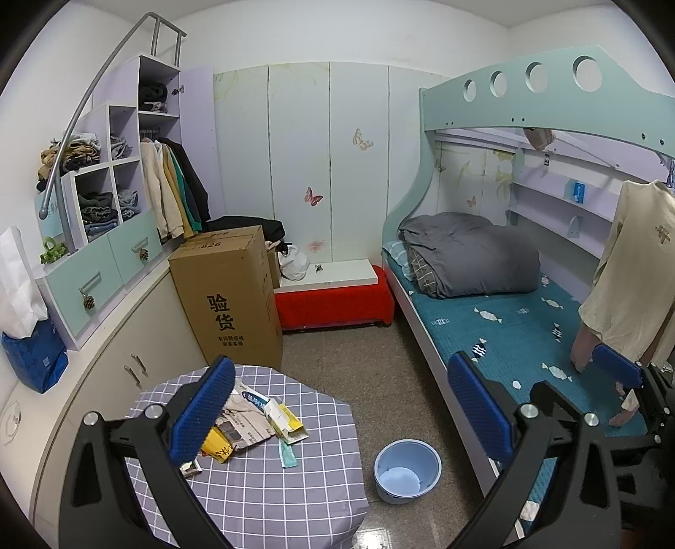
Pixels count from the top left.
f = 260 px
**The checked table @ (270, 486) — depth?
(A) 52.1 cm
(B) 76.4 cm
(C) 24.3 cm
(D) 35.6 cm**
D

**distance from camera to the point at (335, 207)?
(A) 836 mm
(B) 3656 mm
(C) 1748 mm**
C

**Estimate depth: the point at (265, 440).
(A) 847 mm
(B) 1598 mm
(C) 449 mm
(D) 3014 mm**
C

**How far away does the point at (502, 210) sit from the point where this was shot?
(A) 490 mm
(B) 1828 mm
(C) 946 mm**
B

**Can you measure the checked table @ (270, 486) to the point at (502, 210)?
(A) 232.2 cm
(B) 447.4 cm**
A

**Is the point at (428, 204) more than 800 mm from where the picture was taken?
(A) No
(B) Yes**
B

